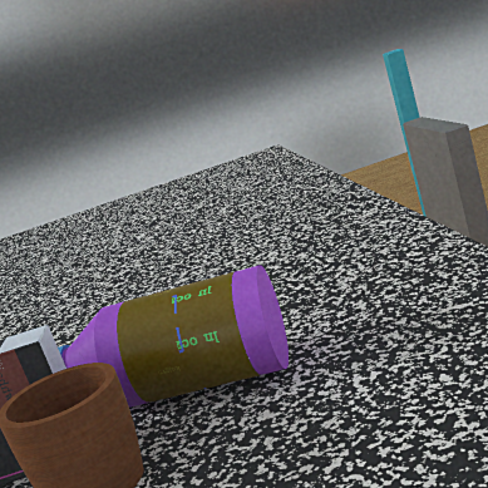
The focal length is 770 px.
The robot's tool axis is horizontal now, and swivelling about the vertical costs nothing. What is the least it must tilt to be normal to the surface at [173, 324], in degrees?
39 degrees

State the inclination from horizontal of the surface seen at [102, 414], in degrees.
89 degrees

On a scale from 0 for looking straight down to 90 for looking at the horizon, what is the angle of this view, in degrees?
75 degrees

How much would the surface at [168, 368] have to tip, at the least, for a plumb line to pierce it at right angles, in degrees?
85 degrees

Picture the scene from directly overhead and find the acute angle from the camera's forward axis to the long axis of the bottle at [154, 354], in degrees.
79 degrees

